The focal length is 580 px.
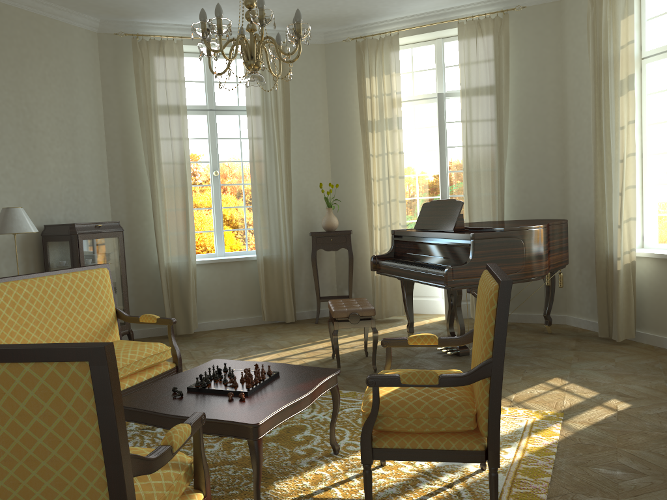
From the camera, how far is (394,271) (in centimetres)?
544

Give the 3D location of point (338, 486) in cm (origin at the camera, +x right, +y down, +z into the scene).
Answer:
(2, 119, 291)

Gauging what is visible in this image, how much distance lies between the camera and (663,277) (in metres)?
5.19

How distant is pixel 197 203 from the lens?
7.23 meters

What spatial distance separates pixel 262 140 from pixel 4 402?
18.7 feet

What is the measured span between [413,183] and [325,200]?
46.1 inches

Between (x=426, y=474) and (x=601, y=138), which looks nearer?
(x=426, y=474)

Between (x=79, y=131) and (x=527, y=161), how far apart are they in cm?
491

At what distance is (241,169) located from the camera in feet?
24.2

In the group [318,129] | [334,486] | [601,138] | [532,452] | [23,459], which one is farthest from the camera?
[318,129]

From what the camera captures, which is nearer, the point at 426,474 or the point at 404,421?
the point at 404,421

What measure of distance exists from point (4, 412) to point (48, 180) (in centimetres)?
489

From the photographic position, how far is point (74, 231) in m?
5.51

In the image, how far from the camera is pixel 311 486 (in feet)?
9.62

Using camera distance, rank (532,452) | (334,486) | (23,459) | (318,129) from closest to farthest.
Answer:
1. (23,459)
2. (334,486)
3. (532,452)
4. (318,129)

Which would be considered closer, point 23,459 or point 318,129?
point 23,459

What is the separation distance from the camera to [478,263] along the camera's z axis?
14.9 ft

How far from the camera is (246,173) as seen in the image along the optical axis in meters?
7.41

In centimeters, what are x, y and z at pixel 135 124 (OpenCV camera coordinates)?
(-228, -145, 664)

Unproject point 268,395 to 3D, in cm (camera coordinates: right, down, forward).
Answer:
(-32, 72, 288)

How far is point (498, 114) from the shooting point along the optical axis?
631cm

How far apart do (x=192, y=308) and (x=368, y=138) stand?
2.93 m

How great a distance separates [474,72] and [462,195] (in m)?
1.40
